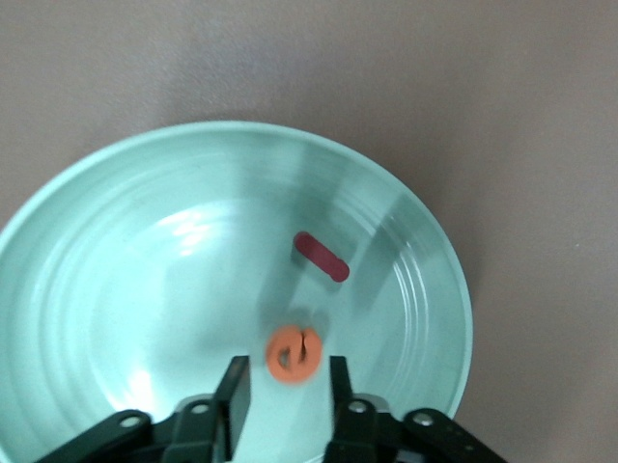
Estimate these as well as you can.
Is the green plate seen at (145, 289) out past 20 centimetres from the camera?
No
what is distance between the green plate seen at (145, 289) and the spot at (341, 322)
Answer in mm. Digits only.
86
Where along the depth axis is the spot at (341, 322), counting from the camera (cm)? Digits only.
17
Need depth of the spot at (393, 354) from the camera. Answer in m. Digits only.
0.18
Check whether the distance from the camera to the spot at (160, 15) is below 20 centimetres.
Yes
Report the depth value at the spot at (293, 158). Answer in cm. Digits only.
14
